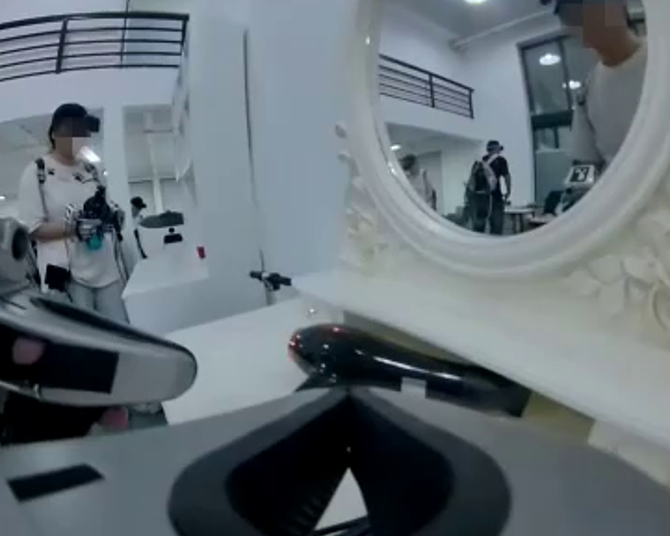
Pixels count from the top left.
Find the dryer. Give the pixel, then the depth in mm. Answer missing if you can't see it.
column 388, row 364, 316 mm
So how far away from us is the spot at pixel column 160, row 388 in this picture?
around 114 mm
